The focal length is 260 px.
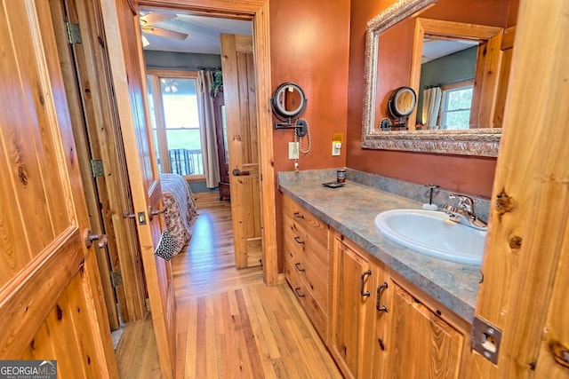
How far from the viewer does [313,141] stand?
7.05 ft

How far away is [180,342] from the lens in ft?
5.51

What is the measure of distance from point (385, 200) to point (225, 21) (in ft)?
10.0

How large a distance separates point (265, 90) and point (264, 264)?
1.43 m

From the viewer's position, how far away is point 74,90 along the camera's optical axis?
1.50 meters

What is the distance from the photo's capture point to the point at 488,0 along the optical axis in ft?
3.64

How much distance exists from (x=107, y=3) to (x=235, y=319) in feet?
6.23

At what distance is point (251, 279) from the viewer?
7.82 feet

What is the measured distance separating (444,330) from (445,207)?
60 centimetres

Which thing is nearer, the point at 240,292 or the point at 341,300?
the point at 341,300

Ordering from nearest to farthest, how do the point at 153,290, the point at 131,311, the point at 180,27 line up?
the point at 153,290 → the point at 131,311 → the point at 180,27

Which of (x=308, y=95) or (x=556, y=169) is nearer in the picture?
(x=556, y=169)

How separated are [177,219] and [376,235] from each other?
2.60 meters

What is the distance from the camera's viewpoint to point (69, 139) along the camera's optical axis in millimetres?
858

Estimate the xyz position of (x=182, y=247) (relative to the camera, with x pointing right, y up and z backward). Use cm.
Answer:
(-119, -68, -304)

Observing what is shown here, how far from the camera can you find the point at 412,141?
60.4 inches

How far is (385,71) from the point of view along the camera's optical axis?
1.76m

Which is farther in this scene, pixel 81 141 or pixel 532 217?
pixel 81 141

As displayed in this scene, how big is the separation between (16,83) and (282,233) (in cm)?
185

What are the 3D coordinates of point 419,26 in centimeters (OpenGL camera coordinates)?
(75, 91, -145)

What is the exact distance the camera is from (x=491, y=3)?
43.4 inches

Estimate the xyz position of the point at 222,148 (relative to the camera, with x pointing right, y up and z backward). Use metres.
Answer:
(-1.14, 0.76, -4.81)

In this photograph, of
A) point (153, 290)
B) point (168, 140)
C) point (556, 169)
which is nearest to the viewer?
point (556, 169)
